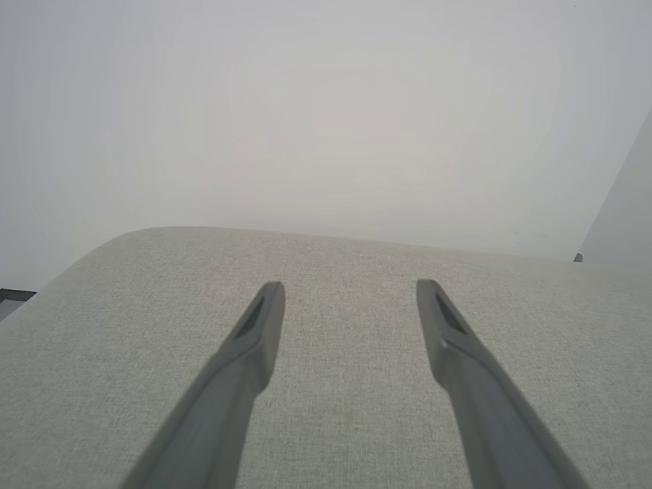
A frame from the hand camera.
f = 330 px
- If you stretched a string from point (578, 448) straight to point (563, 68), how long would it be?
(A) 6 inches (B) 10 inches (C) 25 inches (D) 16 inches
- (C)
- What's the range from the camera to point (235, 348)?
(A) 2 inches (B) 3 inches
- (B)
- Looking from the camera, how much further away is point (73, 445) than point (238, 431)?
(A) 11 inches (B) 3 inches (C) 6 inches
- (C)
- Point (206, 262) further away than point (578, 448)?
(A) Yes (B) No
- (A)
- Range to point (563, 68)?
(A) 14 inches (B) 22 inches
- (B)
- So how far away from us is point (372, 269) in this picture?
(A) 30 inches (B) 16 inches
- (B)
